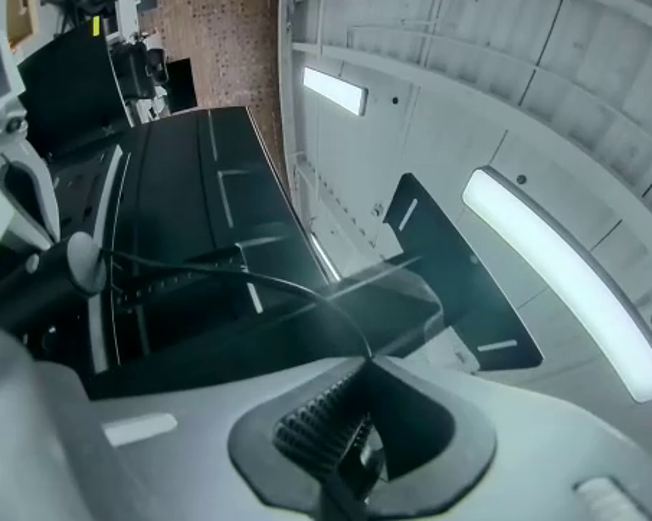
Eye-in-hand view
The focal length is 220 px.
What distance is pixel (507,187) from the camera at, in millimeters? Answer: It's about 581 mm away.
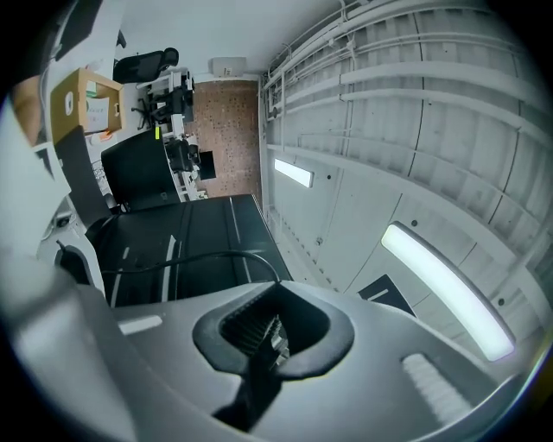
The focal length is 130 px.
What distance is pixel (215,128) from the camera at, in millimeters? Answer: It's about 2477 mm away.
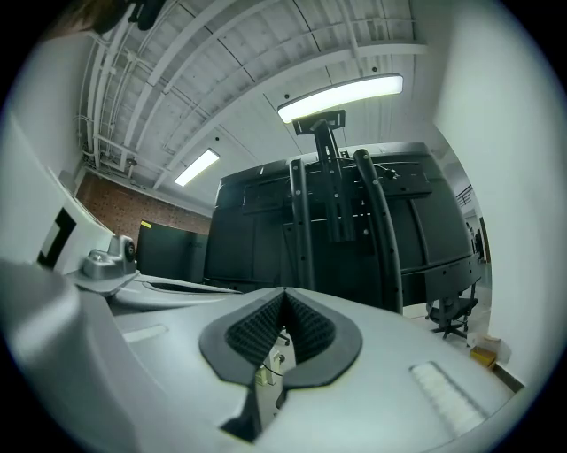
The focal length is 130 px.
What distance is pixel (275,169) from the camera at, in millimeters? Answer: It's about 618 mm away.
